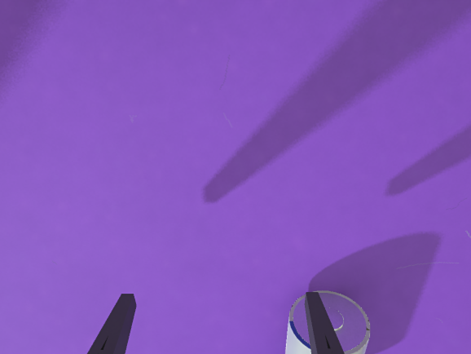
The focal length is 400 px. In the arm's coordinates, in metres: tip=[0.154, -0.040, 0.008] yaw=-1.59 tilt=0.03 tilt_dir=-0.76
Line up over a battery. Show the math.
Battery: at (345, 329)
Going straight down, the gripper lands at: (221, 248)
Error right in the image ~ 0.050 m
Error up in the image ~ -0.026 m
Image right, in the arm's axes = (cos(yaw), sin(yaw)) = (cos(-1.59), sin(-1.59)) = (-0.019, -1.000)
Image up, in the arm's axes = (-sin(yaw), cos(yaw)) = (1.000, -0.019)
Move = error right * image right + error up * image up = 0.050 * (-0.019, -1.000) + (-0.026) * (1.000, -0.019) = (-0.027, -0.050) m
Goal = tip + move = (0.154, -0.040) + (-0.027, -0.050) = (0.127, -0.090) m
Length of the move = sqrt((-0.027)**2 + (-0.050)**2) = 0.057 m
Already lined up (within 0.02 m)? 0.057 >= 0.02, so no
